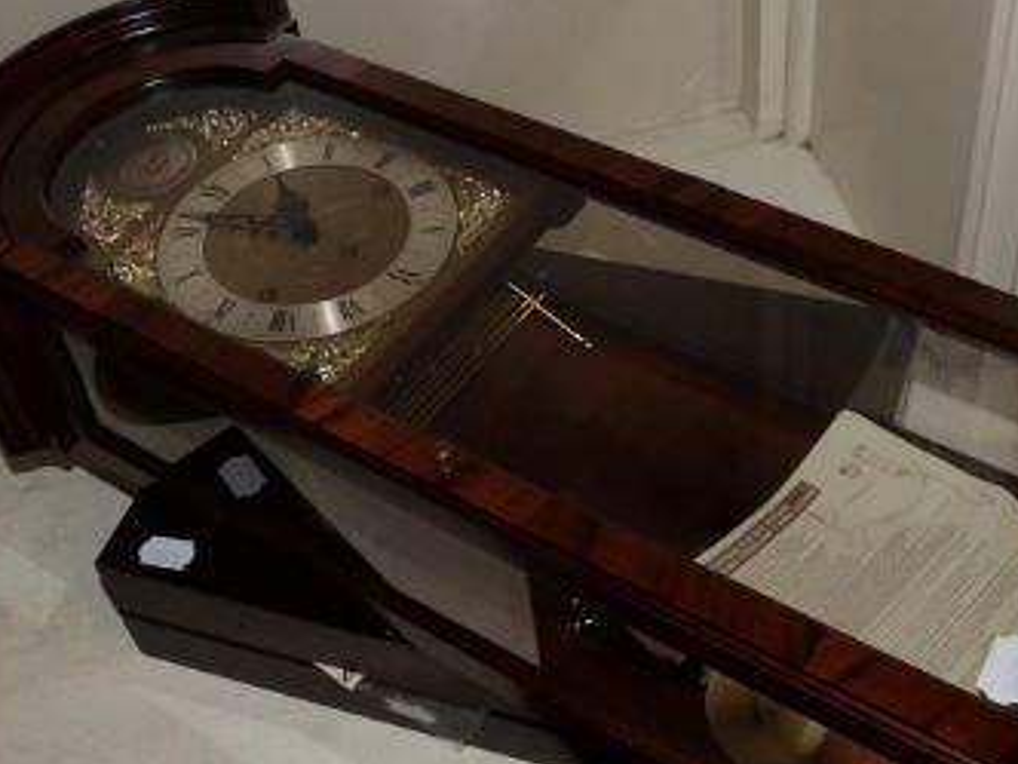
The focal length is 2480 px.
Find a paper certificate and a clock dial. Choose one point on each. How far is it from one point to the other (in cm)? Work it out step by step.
Paper certificate: at (899, 553), depth ~ 125.9 cm
Clock dial: at (308, 237), depth ~ 139.0 cm
Difference in the image plane ~ 35.8 cm
Depth difference = 139.0 - 125.9 = 13.1 cm
Straight-line distance = sqrt(difference in the image plane**2 + depth difference**2) = sqrt(35.8**2 + 13.1**2) = 38.1 cm
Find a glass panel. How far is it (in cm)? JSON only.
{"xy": [623, 363], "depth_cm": 137.0}
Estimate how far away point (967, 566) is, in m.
1.25
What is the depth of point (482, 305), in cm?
136.7
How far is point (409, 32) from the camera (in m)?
1.63
